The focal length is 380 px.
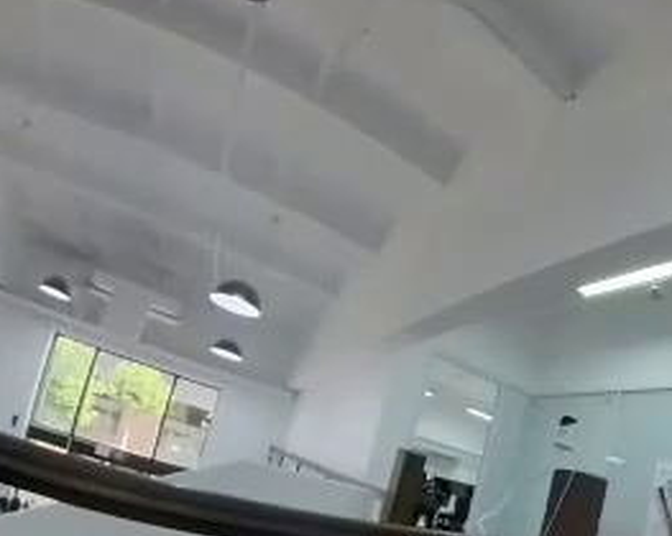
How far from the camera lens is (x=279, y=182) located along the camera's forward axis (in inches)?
175.22

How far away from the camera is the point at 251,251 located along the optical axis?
218.26 inches

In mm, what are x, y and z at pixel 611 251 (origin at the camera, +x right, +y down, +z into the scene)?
(1028, -141, 1299)

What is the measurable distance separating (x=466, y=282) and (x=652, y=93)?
140.9 centimetres

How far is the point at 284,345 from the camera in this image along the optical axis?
6535 mm

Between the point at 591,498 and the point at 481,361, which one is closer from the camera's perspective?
the point at 591,498

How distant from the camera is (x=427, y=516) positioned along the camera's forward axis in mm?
4437

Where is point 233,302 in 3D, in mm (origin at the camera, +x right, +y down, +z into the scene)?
(-955, 291, 3974)

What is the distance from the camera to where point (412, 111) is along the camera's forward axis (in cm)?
322.4

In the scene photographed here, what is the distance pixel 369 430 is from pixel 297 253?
103.88 inches

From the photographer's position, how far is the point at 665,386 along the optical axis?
7.350 feet

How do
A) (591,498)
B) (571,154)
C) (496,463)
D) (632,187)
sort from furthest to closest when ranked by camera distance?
(496,463) → (571,154) → (632,187) → (591,498)

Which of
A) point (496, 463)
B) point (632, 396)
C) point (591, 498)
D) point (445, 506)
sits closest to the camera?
point (591, 498)

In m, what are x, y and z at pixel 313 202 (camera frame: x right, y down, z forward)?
(-0.244, -0.672, 4.481)

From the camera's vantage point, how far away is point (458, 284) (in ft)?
7.61

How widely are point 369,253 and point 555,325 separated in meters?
2.25

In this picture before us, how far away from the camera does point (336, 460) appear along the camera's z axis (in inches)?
148.84

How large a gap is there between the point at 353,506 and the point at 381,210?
9.774 ft

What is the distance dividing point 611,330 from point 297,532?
11.563ft

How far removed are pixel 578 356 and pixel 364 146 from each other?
2823mm

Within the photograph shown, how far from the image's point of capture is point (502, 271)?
1.92 meters

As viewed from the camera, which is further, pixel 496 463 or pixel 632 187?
pixel 496 463

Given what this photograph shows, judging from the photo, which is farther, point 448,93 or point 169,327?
point 169,327
